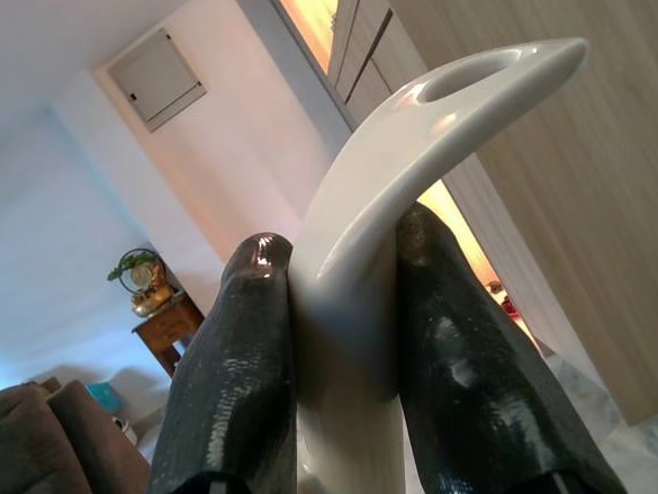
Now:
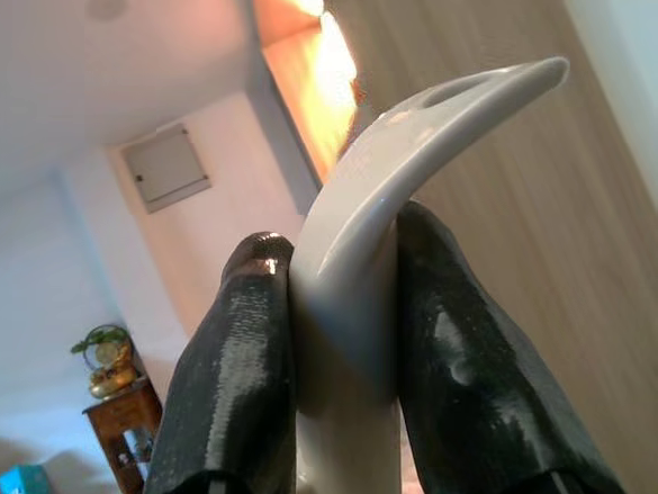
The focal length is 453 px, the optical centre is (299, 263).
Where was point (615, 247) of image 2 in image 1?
[636, 57]
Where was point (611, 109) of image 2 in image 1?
out of view
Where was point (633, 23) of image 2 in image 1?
out of view
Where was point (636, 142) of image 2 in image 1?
out of view
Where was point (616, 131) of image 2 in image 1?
out of view
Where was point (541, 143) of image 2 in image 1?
out of view
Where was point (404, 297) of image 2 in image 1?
on the gripper
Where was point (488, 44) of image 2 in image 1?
out of view
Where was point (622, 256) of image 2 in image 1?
[643, 66]
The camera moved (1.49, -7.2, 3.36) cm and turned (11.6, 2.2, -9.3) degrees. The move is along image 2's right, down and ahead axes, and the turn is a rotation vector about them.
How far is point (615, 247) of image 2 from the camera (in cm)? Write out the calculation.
In image 1: (636, 57)
Lens distortion: small
With the camera's turn undone = (636, 57) rotated by (-11.6, -2.2, 9.3) degrees = (612, 213)
Disparity in y = 213 − 247 = -34 px
Pixels from centre = 213 − 263 = -50 px
Depth = (focal length × move down − pixels from centre × move ahead) / disparity = (453 × (-7.2) − (-50) × 3.36) / (-34) = (-3261.6 − (-168)) / (-34) = -3093.6 / (-34) = 91.0 cm
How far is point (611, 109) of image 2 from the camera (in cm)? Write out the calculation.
In image 1: out of view, so can't triangulate
Depth ≈ 90.6 cm
